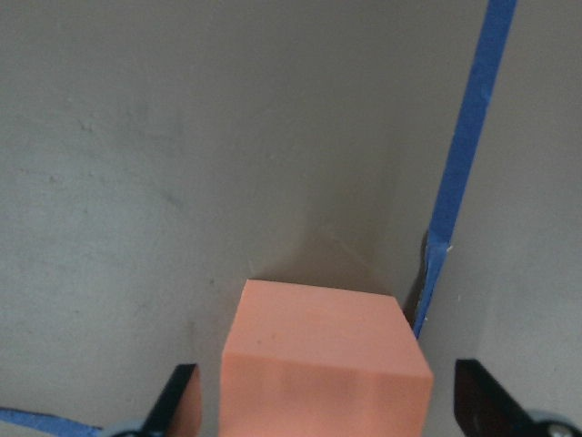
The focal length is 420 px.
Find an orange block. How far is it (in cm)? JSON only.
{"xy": [322, 361], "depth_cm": 12.1}
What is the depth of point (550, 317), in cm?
17.5
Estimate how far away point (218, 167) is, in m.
0.166
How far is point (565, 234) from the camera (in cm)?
16.7
